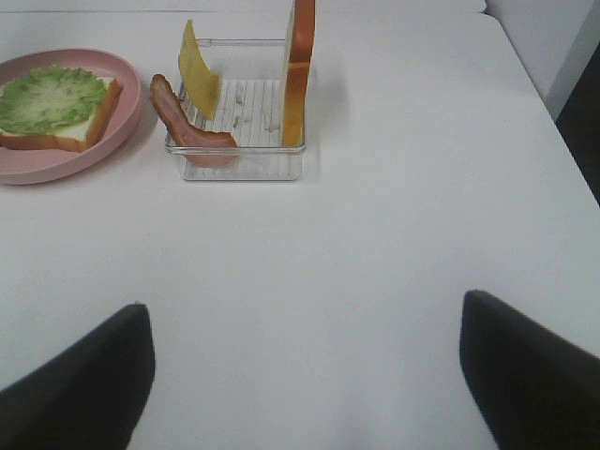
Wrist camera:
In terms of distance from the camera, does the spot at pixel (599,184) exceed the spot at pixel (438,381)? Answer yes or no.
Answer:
Yes
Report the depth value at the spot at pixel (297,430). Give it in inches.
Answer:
Around 12.8 inches
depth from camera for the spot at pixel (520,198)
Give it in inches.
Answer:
Around 18.2 inches
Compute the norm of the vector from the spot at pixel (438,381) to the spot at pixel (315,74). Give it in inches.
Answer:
Around 15.5 inches
